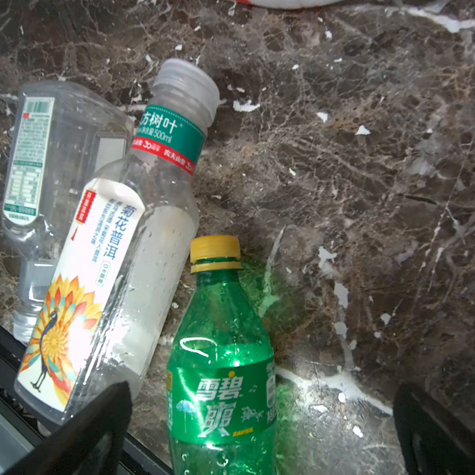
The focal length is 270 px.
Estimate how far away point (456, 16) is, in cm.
16.3
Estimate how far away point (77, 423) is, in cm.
7.4
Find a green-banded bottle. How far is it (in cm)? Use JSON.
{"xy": [220, 378], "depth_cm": 12.6}
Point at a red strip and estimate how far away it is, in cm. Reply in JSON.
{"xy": [143, 144], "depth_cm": 15.8}
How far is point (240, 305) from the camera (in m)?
0.148
